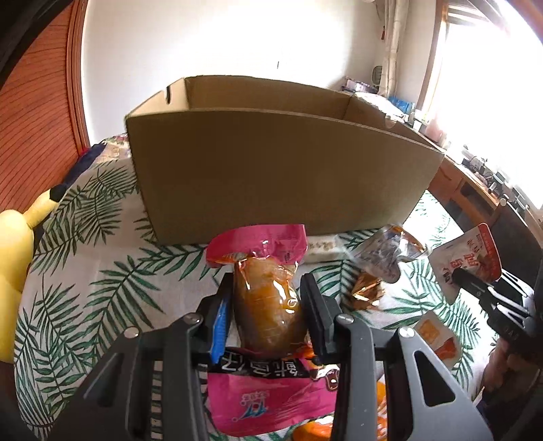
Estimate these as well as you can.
### what depth is the surface at (260, 248) at
Options: 7 cm | 19 cm | 4 cm | 12 cm
12 cm

### How far back from the lens is the surface at (351, 67)?
Options: 158 cm | 87 cm
158 cm

### Estimate the distance between the camera and the surface at (366, 241).
Options: 40 cm | 12 cm | 22 cm
22 cm

